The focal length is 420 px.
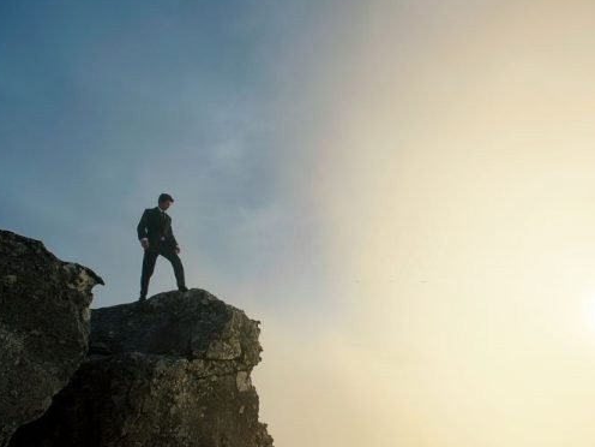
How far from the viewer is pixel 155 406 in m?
10.9

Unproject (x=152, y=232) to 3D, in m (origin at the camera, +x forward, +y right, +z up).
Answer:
(16.56, -5.38, -0.43)

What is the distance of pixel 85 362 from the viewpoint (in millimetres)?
11096

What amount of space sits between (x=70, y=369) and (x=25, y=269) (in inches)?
91.8

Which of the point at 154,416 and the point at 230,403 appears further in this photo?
the point at 230,403

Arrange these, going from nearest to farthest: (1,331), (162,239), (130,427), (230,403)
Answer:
(1,331), (130,427), (230,403), (162,239)

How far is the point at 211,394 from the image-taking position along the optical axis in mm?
12392

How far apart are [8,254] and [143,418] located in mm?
4855

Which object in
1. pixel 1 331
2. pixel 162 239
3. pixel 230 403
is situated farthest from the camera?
pixel 162 239

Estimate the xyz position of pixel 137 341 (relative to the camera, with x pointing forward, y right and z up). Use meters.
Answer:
(13.47, -4.93, -3.75)

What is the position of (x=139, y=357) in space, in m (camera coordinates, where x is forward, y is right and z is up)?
(11.38, -4.12, -3.59)

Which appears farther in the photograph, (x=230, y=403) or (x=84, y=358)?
(x=230, y=403)

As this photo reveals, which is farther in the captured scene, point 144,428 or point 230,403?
point 230,403

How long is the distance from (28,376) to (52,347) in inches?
30.1

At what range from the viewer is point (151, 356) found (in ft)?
38.0

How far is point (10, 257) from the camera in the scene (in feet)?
31.0

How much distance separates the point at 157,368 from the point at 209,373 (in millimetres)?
1797

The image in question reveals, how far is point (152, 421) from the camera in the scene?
10759 millimetres

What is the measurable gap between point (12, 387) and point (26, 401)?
0.41 m

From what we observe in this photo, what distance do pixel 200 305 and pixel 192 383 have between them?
289cm

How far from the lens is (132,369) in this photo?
432 inches

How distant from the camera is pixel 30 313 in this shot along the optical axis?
9361 millimetres

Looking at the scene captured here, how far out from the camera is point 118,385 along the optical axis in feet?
35.1
